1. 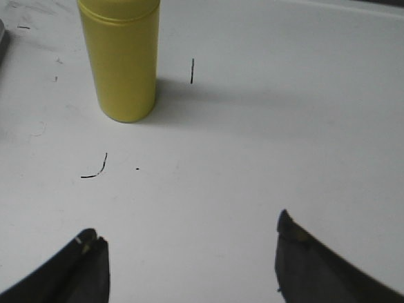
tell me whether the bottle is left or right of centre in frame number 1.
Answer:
Left.
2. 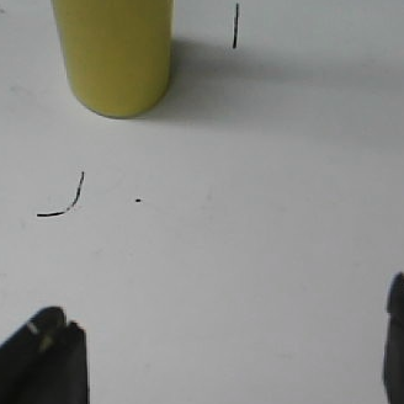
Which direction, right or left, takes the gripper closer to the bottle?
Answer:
Left.
